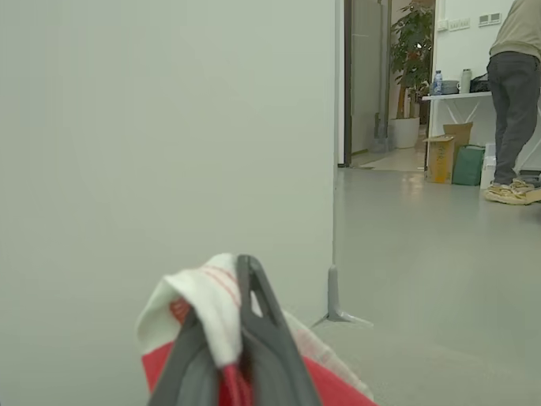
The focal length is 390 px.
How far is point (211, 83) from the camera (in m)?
0.738
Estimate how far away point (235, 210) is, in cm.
84.8
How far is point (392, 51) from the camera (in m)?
4.428
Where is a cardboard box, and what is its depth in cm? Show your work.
Location: (441, 144)
Opposite edges: (440, 136), (440, 182)
Span in pixels = 182 − 136 = 46 px
True span ≈ 37.9 cm
Distance from the camera = focal length × true span / span in pixels = 390 × 37.9 / 46 = 321.3 cm
